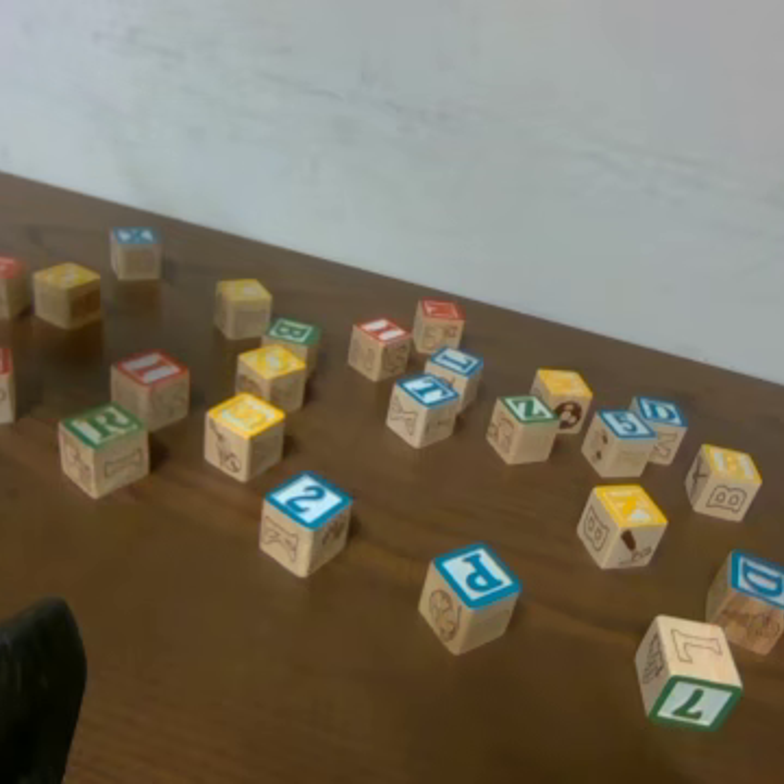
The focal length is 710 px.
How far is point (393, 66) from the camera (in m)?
0.550
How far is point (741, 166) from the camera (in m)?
0.526
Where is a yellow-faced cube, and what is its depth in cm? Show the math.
Pixel: (724, 475)
Edges: (712, 514), (733, 452)
Size in the image = sqrt((733 - 712)^2 + (514 - 452)^2) = 65 px
Real size: about 3.9 cm
Distance from the camera = focal length * real size / size in the image = 710 * 3.9 / 65 = 42.6 cm
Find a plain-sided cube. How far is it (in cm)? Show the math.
Pixel: (684, 667)
Edges: (689, 621), (689, 726)
Size in the image = 726 - 621 = 105 px
Real size: about 4.1 cm
Distance from the camera = focal length * real size / size in the image = 710 * 4.1 / 105 = 27.7 cm
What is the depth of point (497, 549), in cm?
36.1
